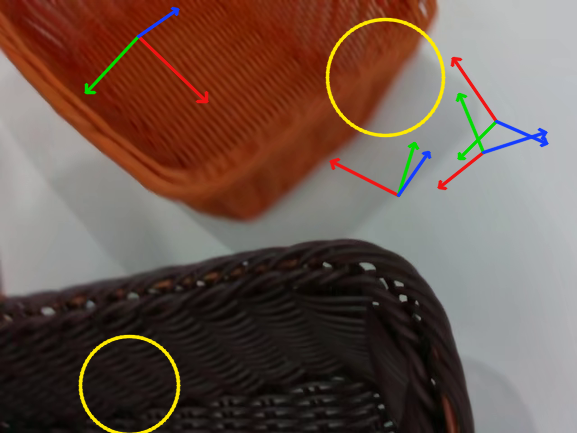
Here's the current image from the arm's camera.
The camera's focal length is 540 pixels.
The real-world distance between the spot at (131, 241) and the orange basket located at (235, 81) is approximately 140 mm.
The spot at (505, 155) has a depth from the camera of 359 mm.
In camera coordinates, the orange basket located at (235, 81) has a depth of 405 mm.
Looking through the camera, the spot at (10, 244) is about 371 mm away.
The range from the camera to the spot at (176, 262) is 347 mm.
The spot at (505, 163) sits 356 mm from the camera.
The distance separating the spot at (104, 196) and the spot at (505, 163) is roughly 270 mm.
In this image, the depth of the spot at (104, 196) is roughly 381 mm.
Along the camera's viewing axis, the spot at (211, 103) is 398 mm out.
